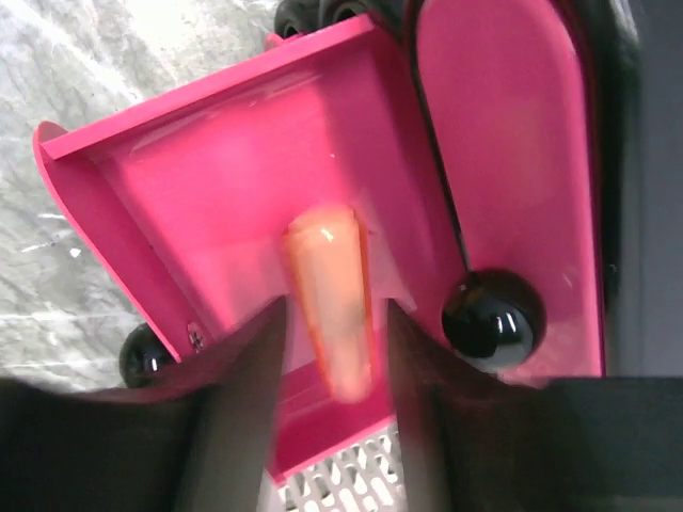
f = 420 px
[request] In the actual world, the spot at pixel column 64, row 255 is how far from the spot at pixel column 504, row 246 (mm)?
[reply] 205mm.
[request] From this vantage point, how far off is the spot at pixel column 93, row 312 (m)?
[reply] 0.221m.
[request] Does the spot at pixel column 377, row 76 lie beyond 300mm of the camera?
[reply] No.
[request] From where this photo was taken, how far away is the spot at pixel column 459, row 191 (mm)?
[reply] 124mm.
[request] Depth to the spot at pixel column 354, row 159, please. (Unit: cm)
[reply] 17.3cm.
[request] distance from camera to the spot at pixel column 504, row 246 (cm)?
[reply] 12.0cm.
